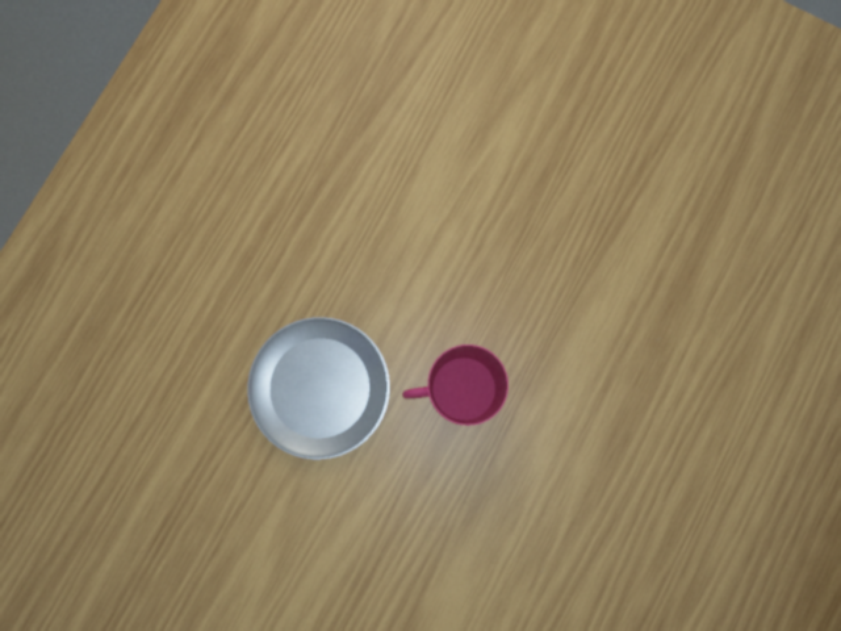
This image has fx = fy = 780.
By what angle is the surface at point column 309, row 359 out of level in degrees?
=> 0
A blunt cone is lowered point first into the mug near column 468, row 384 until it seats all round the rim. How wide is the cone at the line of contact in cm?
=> 8.7
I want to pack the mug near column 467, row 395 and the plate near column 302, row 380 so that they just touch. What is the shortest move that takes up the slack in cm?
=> 2.6
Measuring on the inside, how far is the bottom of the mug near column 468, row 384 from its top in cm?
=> 8.4
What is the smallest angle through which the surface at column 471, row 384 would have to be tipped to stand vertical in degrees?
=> 90
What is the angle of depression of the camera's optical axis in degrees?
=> 81
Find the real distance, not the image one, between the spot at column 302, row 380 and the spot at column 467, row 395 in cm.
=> 20.0
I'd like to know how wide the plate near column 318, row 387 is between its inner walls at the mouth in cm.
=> 16.6
